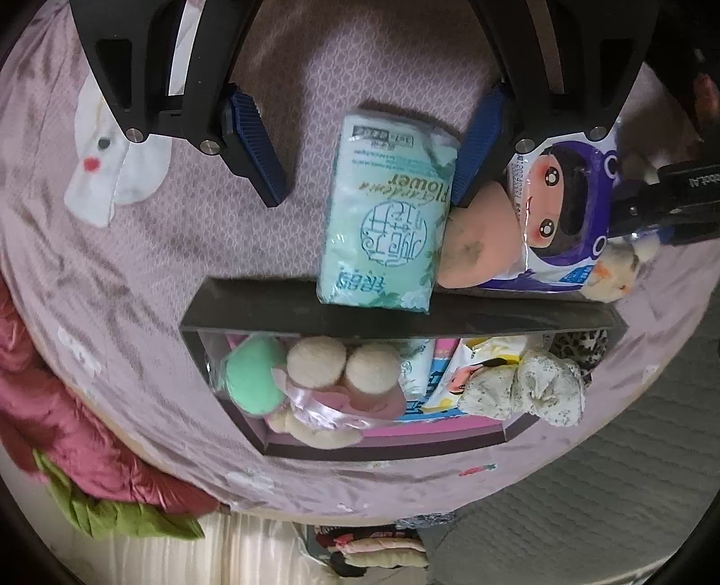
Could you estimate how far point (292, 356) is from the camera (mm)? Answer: 102
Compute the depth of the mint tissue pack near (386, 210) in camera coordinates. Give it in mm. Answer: 95
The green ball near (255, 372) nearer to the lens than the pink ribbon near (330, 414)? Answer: No.
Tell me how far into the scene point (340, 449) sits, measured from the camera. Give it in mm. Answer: 265
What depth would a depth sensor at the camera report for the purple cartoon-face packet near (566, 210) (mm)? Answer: 101
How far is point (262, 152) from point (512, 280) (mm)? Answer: 126
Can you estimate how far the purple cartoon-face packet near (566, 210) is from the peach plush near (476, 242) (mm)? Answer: 49
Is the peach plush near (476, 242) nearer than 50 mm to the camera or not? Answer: No.
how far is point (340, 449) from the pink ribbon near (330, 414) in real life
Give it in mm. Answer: 208
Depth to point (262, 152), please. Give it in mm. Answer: 84
